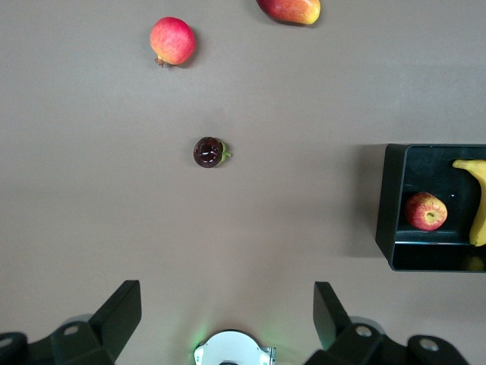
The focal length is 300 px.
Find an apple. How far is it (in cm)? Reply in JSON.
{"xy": [425, 211], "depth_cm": 56.1}
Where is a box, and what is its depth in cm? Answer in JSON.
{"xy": [388, 199], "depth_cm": 57.6}
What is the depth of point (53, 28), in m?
0.580
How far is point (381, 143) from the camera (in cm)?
60.3
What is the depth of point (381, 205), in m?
0.619
